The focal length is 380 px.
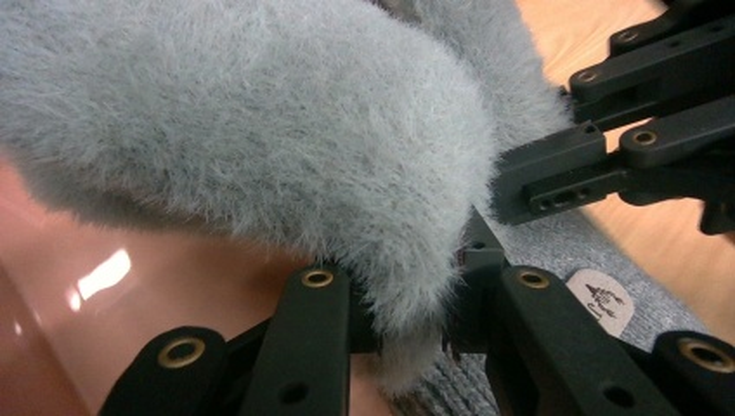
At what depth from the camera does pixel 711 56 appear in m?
0.11

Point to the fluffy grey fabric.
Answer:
[260,130]

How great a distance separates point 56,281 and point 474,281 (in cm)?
17.9

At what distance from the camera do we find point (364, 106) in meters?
0.08

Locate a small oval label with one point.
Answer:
(604, 300)

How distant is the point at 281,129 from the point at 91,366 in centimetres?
14.8

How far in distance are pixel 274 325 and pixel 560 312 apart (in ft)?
0.16

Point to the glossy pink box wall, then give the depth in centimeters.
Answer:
(111, 278), 16.9 centimeters

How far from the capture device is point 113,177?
0.07 metres

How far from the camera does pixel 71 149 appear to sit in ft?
0.23

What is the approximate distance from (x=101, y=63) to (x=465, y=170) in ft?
0.25

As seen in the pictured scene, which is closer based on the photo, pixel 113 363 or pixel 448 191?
pixel 448 191

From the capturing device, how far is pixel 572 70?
1.175ft

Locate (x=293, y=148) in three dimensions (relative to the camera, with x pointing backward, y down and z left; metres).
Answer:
(-0.073, -0.012, 0.014)

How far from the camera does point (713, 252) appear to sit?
1.014 feet

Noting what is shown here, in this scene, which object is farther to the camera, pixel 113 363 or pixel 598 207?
pixel 598 207

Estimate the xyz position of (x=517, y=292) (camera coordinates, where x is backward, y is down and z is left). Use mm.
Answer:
(-68, 15, -27)

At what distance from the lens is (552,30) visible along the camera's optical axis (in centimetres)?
37.9

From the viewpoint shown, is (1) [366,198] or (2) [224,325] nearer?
(1) [366,198]

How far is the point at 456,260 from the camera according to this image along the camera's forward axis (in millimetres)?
79
